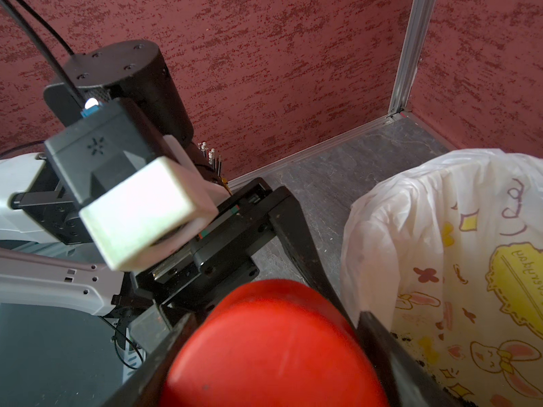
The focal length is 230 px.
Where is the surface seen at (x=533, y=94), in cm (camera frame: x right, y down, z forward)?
(46.7, -18.0, 39.5)

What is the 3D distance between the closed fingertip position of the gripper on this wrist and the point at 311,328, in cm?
3.9

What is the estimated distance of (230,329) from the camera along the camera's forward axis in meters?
0.064

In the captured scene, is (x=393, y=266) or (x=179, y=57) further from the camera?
(x=179, y=57)

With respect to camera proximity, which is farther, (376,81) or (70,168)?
(376,81)

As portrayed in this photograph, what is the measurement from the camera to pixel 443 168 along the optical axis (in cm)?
19.6

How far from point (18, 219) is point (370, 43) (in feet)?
2.253

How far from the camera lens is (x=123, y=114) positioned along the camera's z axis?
0.238 ft

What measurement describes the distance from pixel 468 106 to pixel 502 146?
108mm

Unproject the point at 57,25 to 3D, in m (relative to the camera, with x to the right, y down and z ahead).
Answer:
(-0.343, -0.266, 0.363)

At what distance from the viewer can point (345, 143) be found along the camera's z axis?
2.121 ft

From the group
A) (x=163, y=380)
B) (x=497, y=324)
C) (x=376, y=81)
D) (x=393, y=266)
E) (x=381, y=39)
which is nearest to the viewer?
(x=163, y=380)

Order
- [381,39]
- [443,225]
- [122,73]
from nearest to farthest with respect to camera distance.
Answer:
[122,73] → [443,225] → [381,39]

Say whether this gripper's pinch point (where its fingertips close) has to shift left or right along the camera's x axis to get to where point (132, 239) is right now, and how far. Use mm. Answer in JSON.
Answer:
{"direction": "left", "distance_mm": 42}

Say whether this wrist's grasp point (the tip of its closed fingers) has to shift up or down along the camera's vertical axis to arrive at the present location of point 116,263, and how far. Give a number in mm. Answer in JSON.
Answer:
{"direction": "up", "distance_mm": 33}

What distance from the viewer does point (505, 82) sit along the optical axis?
43.0 cm

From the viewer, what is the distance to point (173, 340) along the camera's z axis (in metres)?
0.076

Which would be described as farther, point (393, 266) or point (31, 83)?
point (31, 83)

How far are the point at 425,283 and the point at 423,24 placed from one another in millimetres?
599

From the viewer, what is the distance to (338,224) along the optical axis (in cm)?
51.6

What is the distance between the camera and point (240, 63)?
48.8 centimetres

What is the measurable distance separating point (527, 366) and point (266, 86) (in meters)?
0.598

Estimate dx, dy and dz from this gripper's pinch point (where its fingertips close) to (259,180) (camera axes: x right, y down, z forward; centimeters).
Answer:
(-1.0, -6.4, 5.8)

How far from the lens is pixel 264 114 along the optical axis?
594 mm

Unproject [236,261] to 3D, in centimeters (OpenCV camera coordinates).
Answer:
(-2.4, 3.7, 15.8)

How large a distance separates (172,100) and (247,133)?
1.601 ft

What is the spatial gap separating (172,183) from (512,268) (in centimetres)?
32.1
